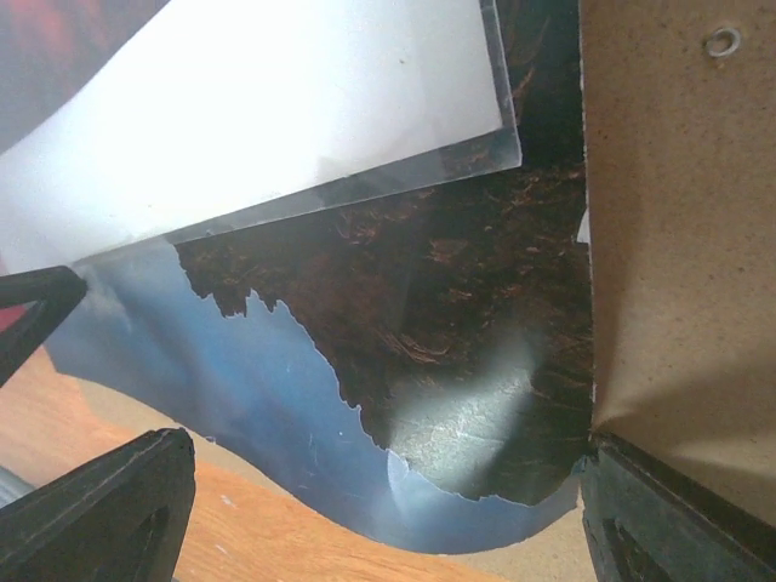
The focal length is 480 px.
In the eye-in-hand camera, how far vertically is the speckled brown board at pixel (667, 243) from the gripper's approach line?
Answer: 0.045 meters up
In this picture, the speckled brown board at pixel (667, 243) is left of the gripper or right?
Answer: right
